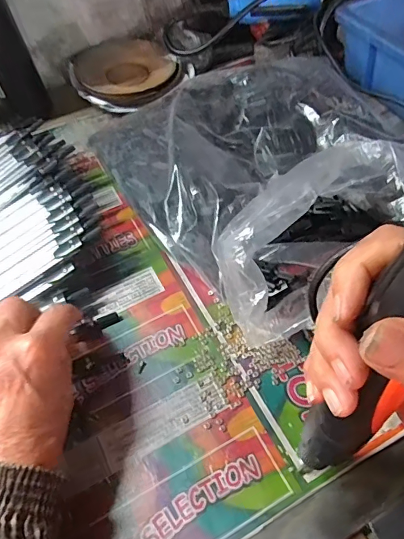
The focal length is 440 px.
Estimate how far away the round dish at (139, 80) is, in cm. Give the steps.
Edge pixels: (67, 71), (195, 71)
True size ≈ 15.5 cm
Size in the image = 195 - 67 = 128 px
Distance = focal length × true size / size in the image = 440 × 15.5 / 128 = 53.3 cm
